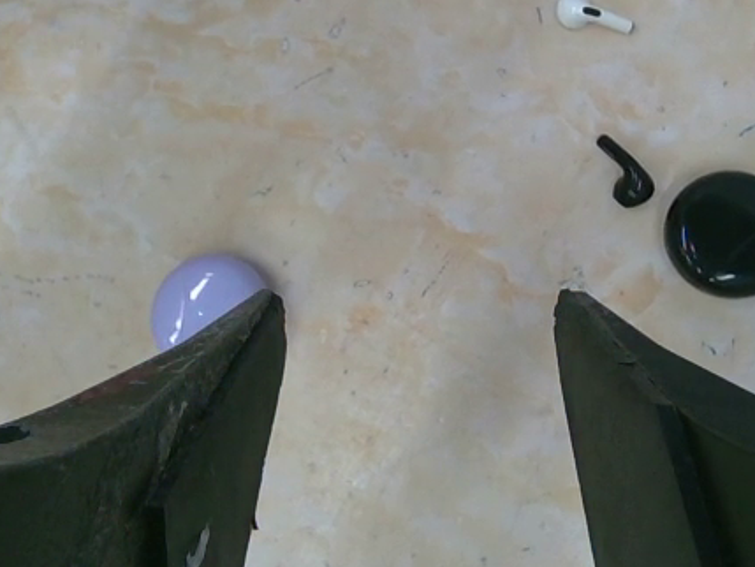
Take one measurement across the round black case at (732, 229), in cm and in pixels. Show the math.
Actual span ~ 4.8 cm
Edges: (732, 171), (732, 298)
Span in the image = 298 - 171 = 127 px
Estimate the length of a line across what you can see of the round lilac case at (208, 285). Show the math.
Actual span ~ 4.5 cm
Edges: (151, 322), (246, 262)
Span in the image = sqrt((246 - 151)**2 + (322 - 262)**2) = 112 px
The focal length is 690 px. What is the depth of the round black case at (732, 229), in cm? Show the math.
Depth = focal length * actual span / span in the image = 690 * 4.8 / 127 = 26.1 cm
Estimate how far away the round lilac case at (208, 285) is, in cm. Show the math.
Depth = focal length * actual span / span in the image = 690 * 4.5 / 112 = 27.7 cm
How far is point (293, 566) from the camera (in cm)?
27.1
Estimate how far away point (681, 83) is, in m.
0.289
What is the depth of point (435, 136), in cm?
29.8
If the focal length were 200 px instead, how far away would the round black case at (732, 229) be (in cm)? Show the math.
Depth = focal length * actual span / span in the image = 200 * 4.8 / 127 = 7.6 cm
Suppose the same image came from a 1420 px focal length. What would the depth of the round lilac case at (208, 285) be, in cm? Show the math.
Depth = focal length * actual span / span in the image = 1420 * 4.5 / 112 = 57.1 cm
